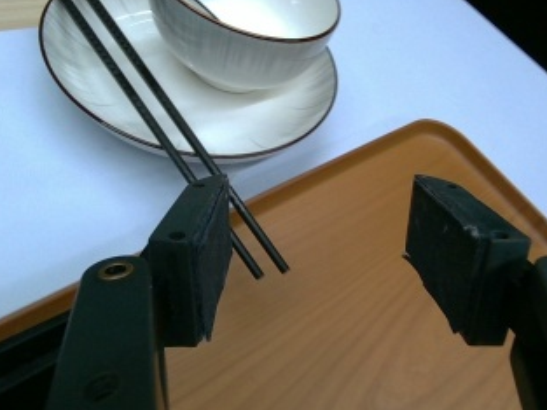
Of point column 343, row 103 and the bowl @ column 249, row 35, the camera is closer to the bowl @ column 249, row 35.
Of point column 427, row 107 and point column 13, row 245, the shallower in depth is point column 13, row 245.
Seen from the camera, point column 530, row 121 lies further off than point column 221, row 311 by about 173 millimetres.
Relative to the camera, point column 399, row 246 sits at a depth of 233 millimetres.
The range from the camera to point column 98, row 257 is 188 millimetres.
